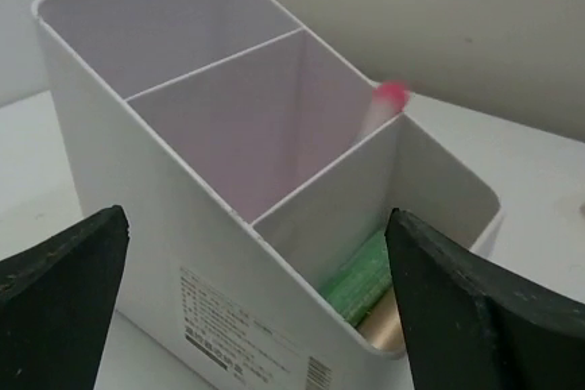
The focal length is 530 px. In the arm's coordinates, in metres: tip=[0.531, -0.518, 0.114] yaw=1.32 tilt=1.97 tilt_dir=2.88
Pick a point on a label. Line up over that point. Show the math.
Label: pixel (289, 378)
Spot straight below the gripper: (259, 306)
Gap right in the image ≈ 0.009 m
Gap up in the image ≈ -0.010 m
Image right, in the arm's axes = (cos(yaw), sin(yaw)) = (cos(1.32), sin(1.32)) = (0.248, 0.969)
Image up, in the arm's axes = (-sin(yaw), cos(yaw)) = (-0.969, 0.248)
Move = gap right * image right + gap up * image up = 0.009 * (0.248, 0.969) + (-0.010) * (-0.969, 0.248) = (0.012, 0.006) m
New position = tip + move = (0.531, -0.518) + (0.012, 0.006) = (0.543, -0.512) m
Length of the move = sqrt(0.012^2 + 0.006^2) = 0.013 m
Lined up before moving (within 0.02 m)? 0.013 < 0.02, so yes
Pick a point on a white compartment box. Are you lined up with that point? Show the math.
White compartment box: pixel (210, 115)
Spot straight below the gripper: (259, 306)
Gap right in the image ≈ -0.017 m
Gap up in the image ≈ 0.055 m
Image right, in the arm's axes = (cos(yaw), sin(yaw)) = (cos(1.32), sin(1.32)) = (0.248, 0.969)
Image up, in the arm's axes = (-sin(yaw), cos(yaw)) = (-0.969, 0.248)
Move = gap right * image right + gap up * image up = -0.017 * (0.248, 0.969) + 0.055 * (-0.969, 0.248) = (-0.058, -0.003) m
New position = tip + move = (0.531, -0.518) + (-0.058, -0.003) = (0.473, -0.521) m
Length of the move = sqrt((-0.058)^2 + (-0.003)^2) = 0.058 m
Lined up (within 0.02 m)? 0.058 >= 0.02, so no
